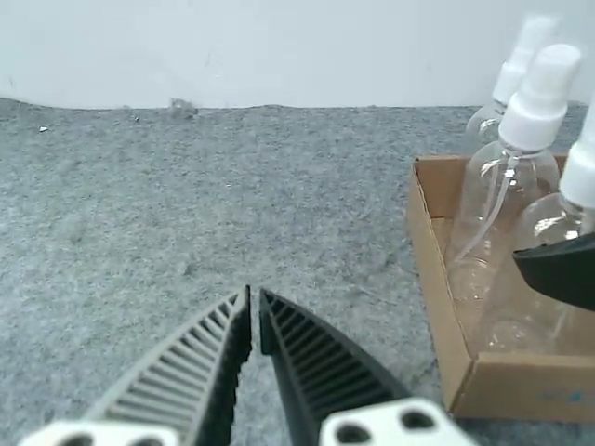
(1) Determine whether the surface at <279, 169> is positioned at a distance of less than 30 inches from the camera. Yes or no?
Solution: Yes.
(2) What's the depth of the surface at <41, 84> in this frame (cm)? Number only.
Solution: 41.9
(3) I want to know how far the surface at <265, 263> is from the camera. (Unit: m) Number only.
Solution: 0.250
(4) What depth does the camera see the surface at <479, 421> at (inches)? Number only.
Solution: 7.3
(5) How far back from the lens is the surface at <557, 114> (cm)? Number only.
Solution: 18.1
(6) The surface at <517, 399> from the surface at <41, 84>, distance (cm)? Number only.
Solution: 47.5
